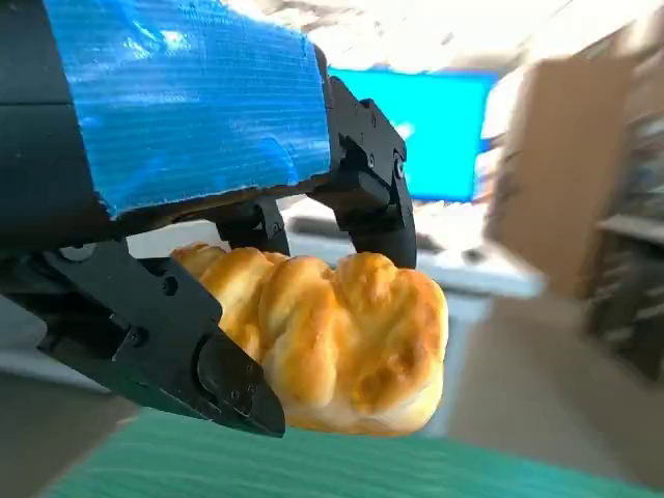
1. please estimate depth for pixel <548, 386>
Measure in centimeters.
190.1 cm
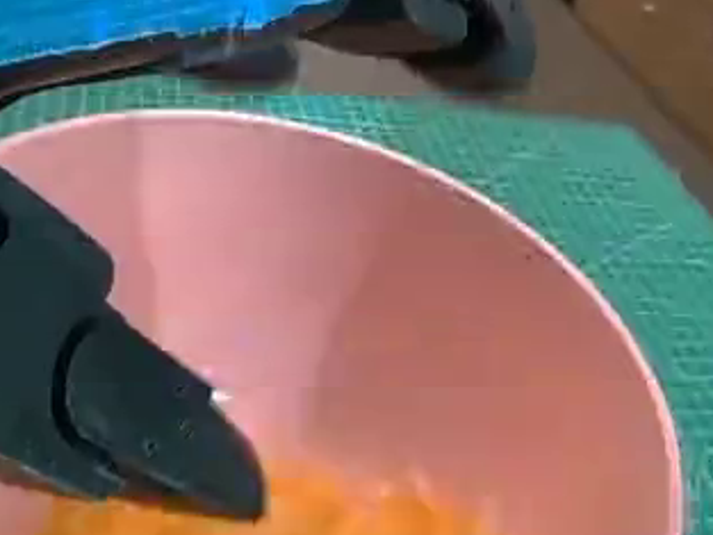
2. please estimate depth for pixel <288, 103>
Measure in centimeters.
48.4 cm
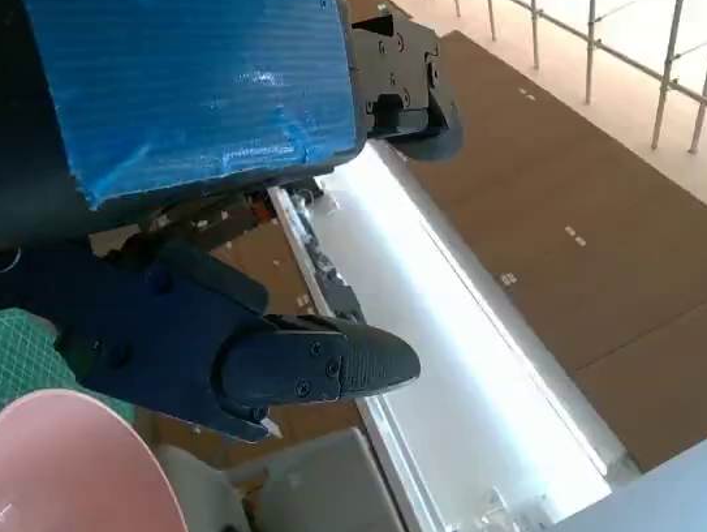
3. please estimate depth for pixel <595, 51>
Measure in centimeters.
287.9 cm
